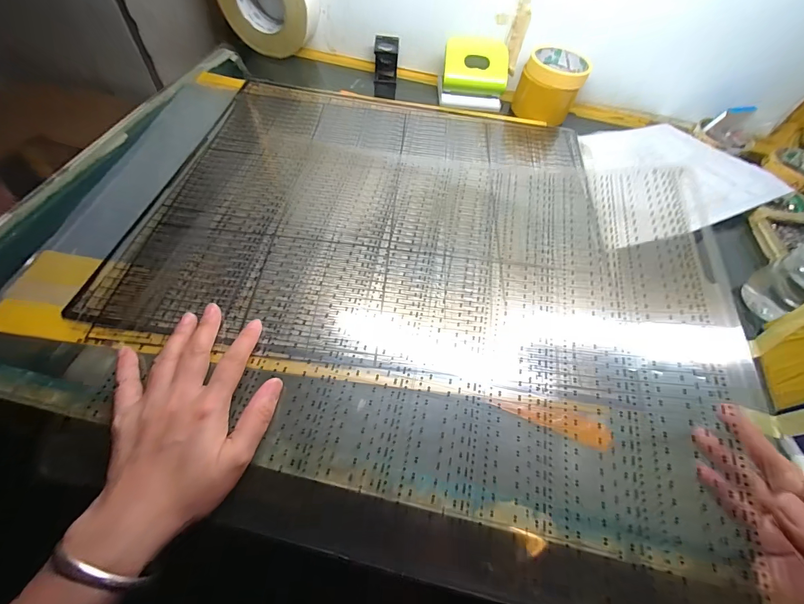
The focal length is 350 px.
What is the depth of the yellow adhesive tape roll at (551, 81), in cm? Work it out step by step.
Edges: (564, 48), (539, 121)
Real size ≈ 11.9 cm
Apparent size = √((564 - 539)² + (121 - 48)²) = 77 px
Distance = focal length × real size / apparent size = 350 × 11.9 / 77 = 54.1 cm
